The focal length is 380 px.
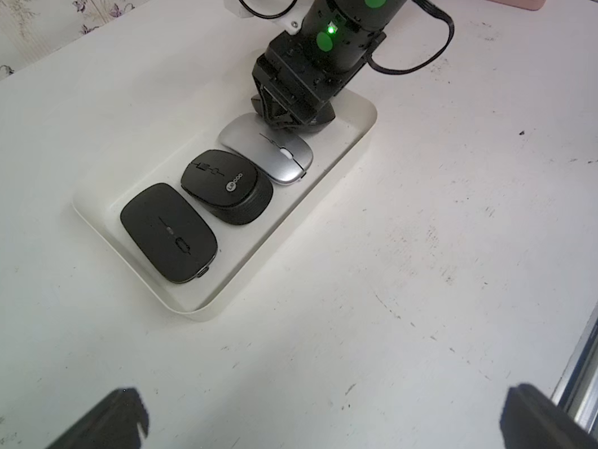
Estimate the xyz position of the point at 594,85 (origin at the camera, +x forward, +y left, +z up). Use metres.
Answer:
(0.423, -0.361, 0.158)

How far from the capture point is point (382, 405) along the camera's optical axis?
295 millimetres

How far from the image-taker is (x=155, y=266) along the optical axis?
0.35 metres

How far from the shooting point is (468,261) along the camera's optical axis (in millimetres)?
339

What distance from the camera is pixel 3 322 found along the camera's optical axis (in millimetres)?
361

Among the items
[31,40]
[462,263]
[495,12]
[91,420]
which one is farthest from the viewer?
[31,40]

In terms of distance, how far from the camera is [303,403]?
302 mm

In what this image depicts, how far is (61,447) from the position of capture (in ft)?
0.26

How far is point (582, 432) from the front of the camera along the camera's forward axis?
0.07m

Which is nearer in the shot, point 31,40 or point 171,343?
point 171,343

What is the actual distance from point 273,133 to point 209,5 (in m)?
0.30

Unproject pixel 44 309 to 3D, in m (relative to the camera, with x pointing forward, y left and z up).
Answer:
(0.362, 0.225, -0.068)

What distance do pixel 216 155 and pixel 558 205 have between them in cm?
34.6

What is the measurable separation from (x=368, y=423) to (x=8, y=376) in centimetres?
29.2

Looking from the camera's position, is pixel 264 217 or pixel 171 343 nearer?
pixel 171 343

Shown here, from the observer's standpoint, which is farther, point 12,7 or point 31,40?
point 31,40

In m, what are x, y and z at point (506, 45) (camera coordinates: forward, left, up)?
(0.472, -0.280, 0.226)

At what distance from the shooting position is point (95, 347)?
0.34 meters

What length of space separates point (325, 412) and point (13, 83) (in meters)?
0.56

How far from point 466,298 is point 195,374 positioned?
0.23m

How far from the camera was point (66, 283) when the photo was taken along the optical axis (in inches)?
14.67

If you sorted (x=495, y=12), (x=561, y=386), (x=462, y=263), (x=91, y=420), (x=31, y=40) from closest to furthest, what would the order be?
(x=91, y=420) < (x=561, y=386) < (x=462, y=263) < (x=495, y=12) < (x=31, y=40)

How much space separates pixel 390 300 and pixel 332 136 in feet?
0.61
